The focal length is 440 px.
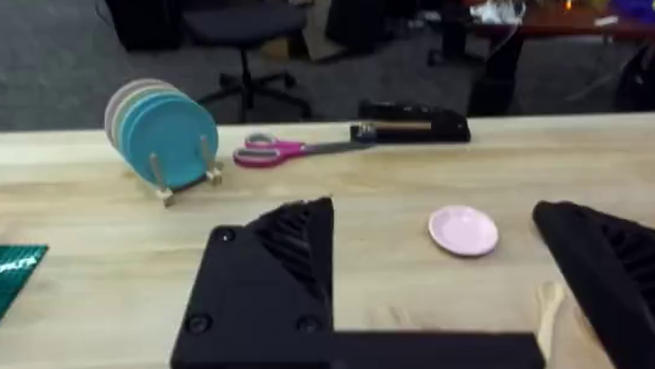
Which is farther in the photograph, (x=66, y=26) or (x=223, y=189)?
(x=66, y=26)

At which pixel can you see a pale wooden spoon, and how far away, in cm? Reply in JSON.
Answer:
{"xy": [548, 313], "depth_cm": 43.8}

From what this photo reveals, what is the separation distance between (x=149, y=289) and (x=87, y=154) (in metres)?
0.297

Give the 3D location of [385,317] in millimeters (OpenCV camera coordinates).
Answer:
(58, 132, 441)

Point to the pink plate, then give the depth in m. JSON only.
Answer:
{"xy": [463, 230], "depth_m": 0.523}

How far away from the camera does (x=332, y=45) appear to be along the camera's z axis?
10.102 feet

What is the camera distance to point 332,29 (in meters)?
3.025

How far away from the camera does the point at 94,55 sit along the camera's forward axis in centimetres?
326.2

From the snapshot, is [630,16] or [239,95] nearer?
[630,16]

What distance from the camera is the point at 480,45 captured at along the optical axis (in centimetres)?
313.7

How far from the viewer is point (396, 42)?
3309 millimetres

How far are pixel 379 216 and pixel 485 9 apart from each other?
117.7cm

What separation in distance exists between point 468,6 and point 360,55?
153.6cm

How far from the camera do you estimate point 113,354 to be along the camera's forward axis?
41.5cm

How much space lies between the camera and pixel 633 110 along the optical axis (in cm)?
248.5

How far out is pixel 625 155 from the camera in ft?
2.131

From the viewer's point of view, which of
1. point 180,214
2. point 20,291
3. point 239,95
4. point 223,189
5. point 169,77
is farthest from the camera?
point 169,77

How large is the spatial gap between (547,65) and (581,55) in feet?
1.120

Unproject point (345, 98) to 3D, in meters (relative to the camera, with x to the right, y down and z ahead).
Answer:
(0.104, -0.506, 2.588)
